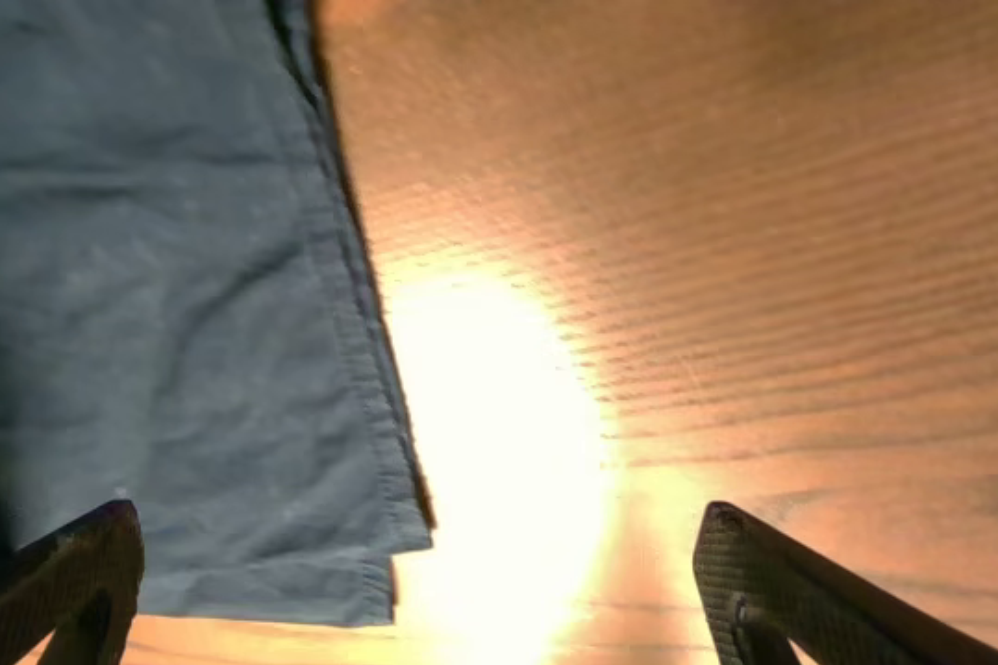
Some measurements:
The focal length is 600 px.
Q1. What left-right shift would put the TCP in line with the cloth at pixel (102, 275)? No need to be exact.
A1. 12 cm to the left

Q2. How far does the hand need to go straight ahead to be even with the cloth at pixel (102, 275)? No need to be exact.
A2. around 14 cm

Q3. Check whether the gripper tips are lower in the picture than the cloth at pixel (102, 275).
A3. yes

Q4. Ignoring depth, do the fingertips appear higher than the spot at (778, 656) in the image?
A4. yes

